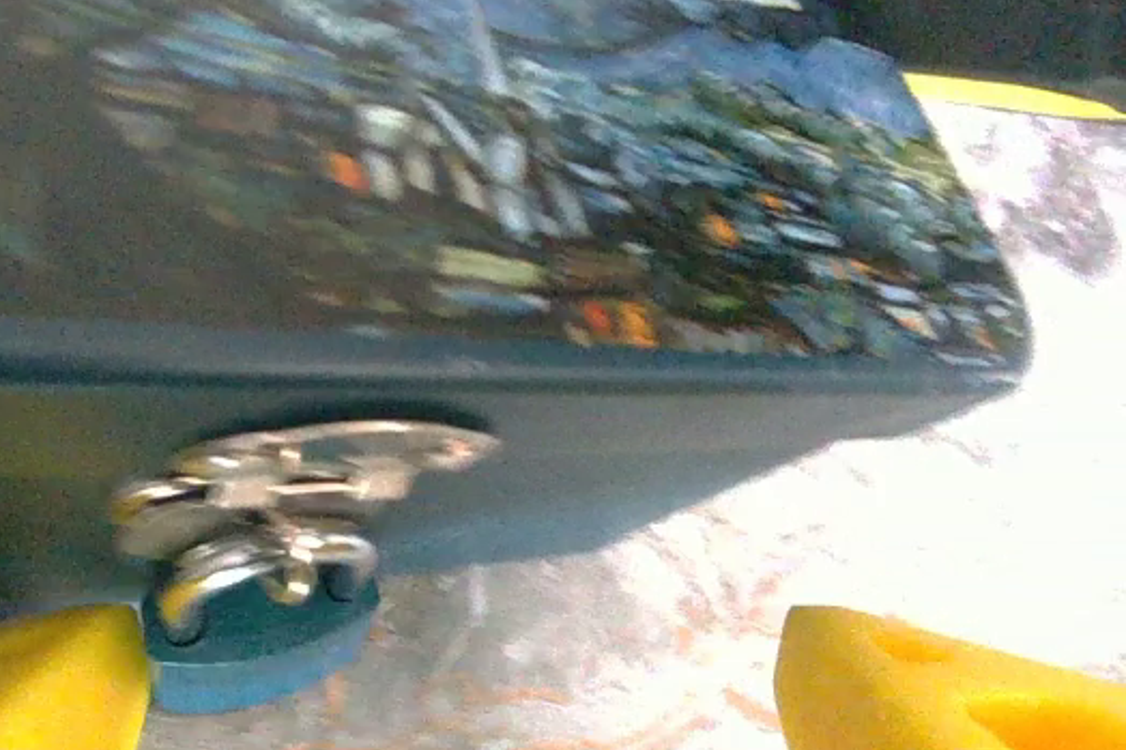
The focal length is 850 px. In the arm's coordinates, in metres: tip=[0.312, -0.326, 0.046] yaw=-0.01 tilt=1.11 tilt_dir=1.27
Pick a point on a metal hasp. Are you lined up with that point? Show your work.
Metal hasp: pixel (269, 508)
Spot straight below the gripper: (354, 698)
Error right in the picture ≈ -0.029 m
Error up in the picture ≈ 0.004 m
Picture right, in the arm's axes = (cos(yaw), sin(yaw)) = (cos(-0.01), sin(-0.01)) = (1.000, -0.010)
Picture up, in the arm's axes = (-sin(yaw), cos(yaw)) = (0.010, 1.000)
Move = error right × picture right + error up × picture up = -0.029 × (1.000, -0.010) + 0.004 × (0.010, 1.000) = (-0.029, 0.004) m
New position = tip + move = (0.312, -0.326) + (-0.029, 0.004) = (0.283, -0.322) m
Length of the move = √((-0.029)² + 0.004²) = 0.029 m
Lined up (within 0.02 m)? 0.029 ≥ 0.02, so no
